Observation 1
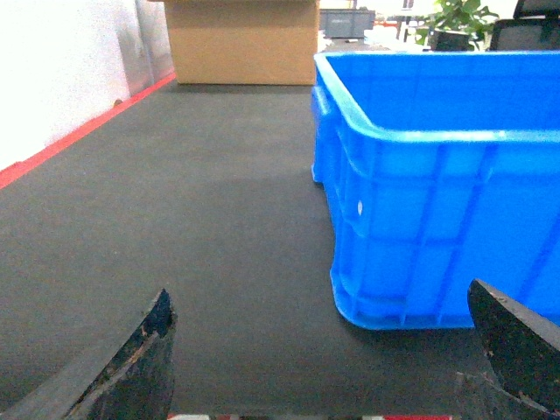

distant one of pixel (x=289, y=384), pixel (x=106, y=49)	pixel (x=106, y=49)
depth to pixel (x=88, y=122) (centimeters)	82.7
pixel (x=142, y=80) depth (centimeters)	114.1
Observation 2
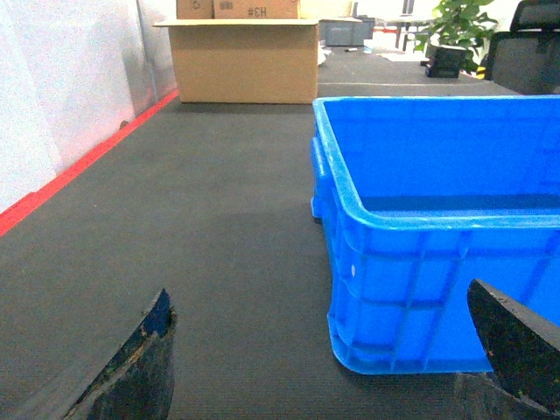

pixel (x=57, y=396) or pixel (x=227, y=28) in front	pixel (x=57, y=396)
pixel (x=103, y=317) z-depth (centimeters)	38.6
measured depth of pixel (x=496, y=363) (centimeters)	9.4
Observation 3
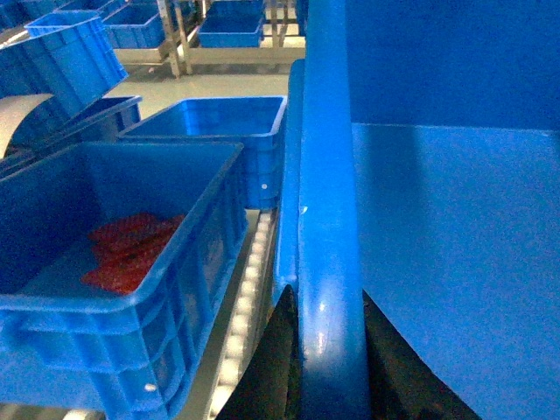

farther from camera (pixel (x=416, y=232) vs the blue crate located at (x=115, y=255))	blue crate located at (x=115, y=255)
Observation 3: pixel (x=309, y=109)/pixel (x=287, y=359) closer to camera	pixel (x=287, y=359)
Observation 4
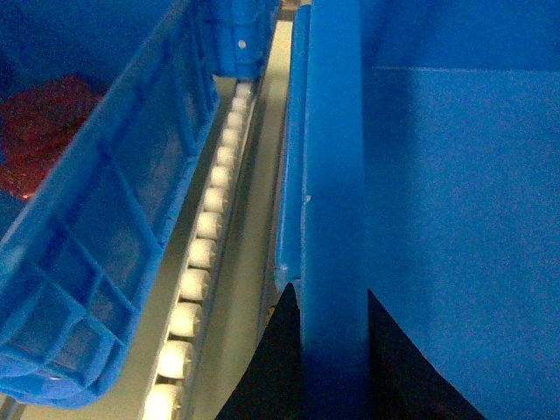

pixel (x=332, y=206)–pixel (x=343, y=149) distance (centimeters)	1.6
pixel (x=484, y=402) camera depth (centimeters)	19.6
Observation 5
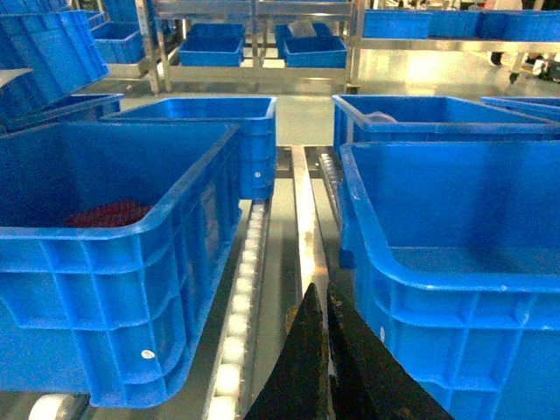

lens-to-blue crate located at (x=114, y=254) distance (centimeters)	22.9
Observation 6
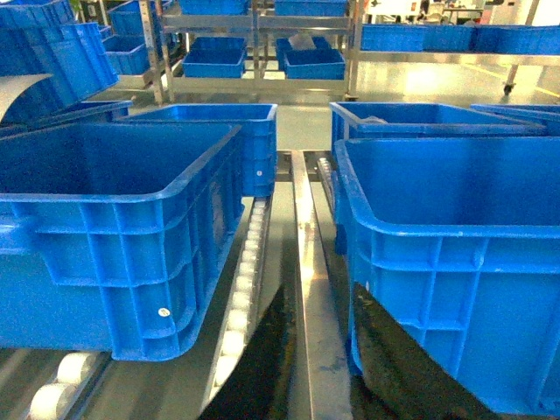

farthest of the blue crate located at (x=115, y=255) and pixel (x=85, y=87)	pixel (x=85, y=87)
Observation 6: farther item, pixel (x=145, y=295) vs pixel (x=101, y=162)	pixel (x=101, y=162)
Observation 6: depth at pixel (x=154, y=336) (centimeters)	31.3
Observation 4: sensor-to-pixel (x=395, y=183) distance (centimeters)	26.0
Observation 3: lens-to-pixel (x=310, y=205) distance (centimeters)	9.5
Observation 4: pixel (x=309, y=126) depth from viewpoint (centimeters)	8.8
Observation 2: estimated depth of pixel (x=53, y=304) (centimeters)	40.0
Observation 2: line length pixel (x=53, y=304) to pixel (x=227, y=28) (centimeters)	94.7
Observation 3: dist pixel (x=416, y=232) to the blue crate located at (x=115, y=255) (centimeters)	46.6
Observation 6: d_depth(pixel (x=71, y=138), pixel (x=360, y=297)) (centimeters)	55.8
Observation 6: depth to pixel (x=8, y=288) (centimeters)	31.0
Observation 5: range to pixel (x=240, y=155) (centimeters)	66.7
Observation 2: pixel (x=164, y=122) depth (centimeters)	101.1
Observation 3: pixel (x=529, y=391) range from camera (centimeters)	23.1
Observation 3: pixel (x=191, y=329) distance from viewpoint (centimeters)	39.1
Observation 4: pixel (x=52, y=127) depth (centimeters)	42.2
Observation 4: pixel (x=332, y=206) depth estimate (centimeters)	7.9
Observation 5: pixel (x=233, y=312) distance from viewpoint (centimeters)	42.1
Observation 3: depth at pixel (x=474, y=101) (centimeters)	30.3
